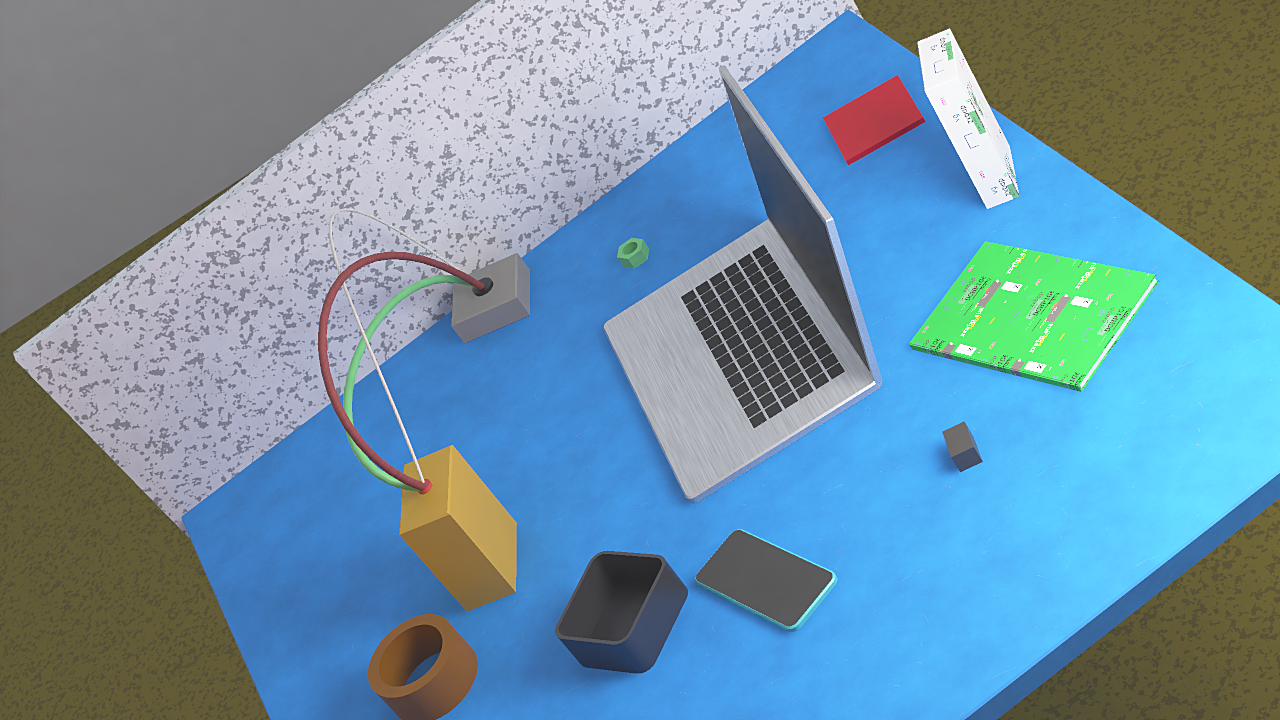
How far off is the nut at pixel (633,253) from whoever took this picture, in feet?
8.4ft.
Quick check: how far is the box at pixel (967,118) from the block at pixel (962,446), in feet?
1.2ft.
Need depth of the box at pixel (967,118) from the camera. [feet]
7.3ft.
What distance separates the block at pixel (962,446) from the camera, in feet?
6.8ft.
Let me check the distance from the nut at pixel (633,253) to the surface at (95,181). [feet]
8.1ft.
